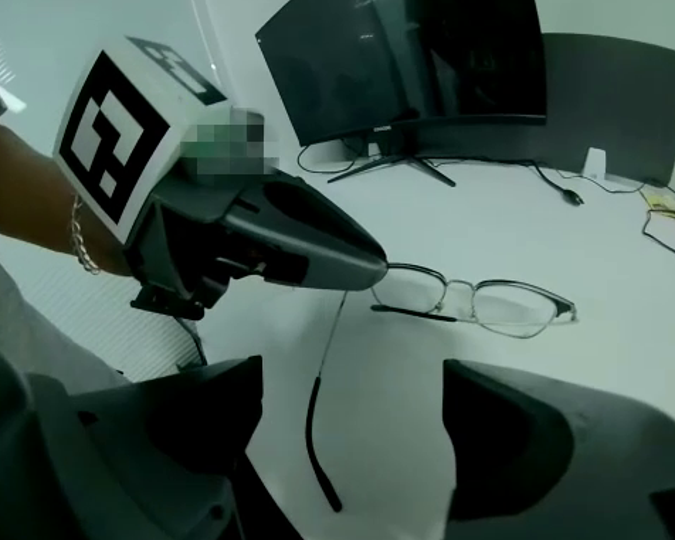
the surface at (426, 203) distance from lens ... 32.1 cm
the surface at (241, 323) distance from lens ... 24.4 cm
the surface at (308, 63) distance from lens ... 38.8 cm
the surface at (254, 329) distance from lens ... 23.1 cm
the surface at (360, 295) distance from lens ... 21.8 cm
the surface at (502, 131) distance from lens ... 31.2 cm
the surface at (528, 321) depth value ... 13.3 cm
